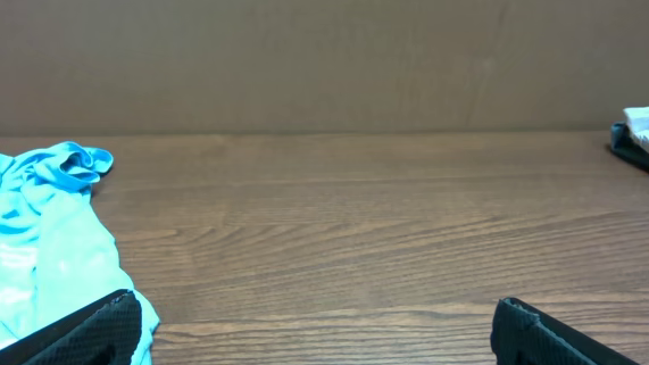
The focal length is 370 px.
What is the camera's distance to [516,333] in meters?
0.09

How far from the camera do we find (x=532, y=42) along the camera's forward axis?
591mm

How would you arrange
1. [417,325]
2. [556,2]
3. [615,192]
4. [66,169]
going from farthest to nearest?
[556,2] > [615,192] > [66,169] > [417,325]

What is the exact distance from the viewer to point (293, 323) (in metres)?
0.29

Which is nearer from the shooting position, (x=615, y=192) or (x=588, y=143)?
(x=615, y=192)

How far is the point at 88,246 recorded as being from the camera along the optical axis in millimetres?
349

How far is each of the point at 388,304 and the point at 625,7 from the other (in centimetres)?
62.4

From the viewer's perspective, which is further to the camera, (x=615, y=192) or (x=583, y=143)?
(x=583, y=143)

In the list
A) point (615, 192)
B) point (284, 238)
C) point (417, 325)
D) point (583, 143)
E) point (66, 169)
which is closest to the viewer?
point (417, 325)

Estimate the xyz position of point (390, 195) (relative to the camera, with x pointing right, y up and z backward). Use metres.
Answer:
(0.083, -0.016, -0.471)

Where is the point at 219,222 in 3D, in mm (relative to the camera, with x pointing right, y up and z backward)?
(-115, -44, -404)

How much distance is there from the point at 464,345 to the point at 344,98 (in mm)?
418

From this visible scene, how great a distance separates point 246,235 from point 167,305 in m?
0.11

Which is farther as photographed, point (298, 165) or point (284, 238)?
point (298, 165)

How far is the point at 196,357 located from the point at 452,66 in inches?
21.48

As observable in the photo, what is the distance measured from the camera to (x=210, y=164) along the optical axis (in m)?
0.52

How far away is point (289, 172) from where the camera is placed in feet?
1.67

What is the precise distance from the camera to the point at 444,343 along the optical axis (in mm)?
286

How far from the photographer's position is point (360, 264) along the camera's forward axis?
35.8 centimetres

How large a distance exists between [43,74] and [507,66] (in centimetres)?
71.7

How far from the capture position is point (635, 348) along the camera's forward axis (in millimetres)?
291

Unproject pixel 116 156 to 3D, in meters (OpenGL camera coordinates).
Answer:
(-0.299, 0.038, -0.524)

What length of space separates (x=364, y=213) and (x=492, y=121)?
0.38m
